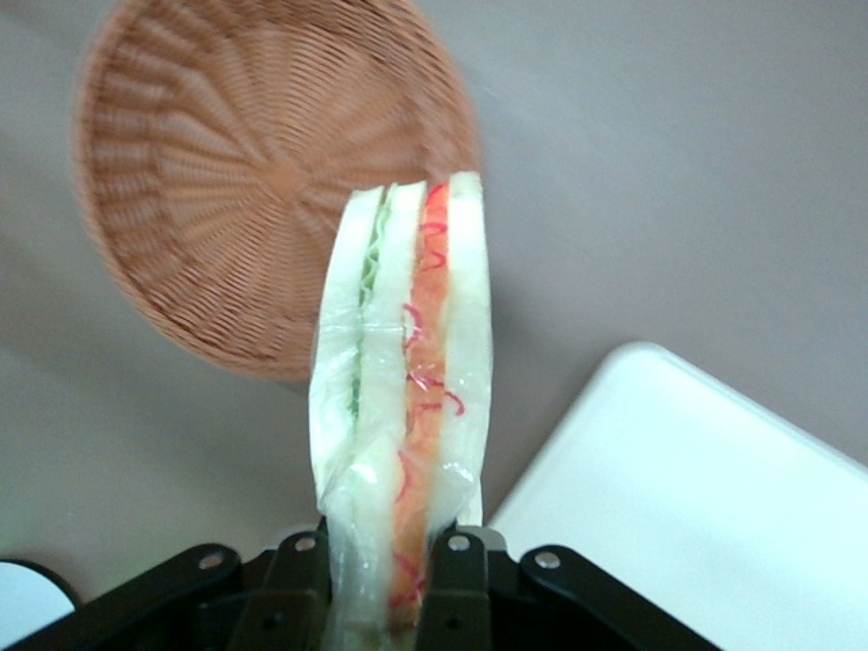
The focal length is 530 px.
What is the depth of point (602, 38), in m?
0.36
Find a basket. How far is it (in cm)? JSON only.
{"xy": [259, 175], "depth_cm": 40.6}
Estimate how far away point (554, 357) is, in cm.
42.7
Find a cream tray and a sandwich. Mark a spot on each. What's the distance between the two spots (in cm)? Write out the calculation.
Cream tray: at (692, 502), depth ~ 44.4 cm
Sandwich: at (400, 408), depth ~ 14.3 cm
Offset in the image plane ~ 25.8 cm
Depth offset = 44.4 - 14.3 = 30.1 cm
Distance = sqrt(offset in the image plane**2 + depth offset**2) = sqrt(25.8**2 + 30.1**2) = 39.6 cm
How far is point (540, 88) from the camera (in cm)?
37.8
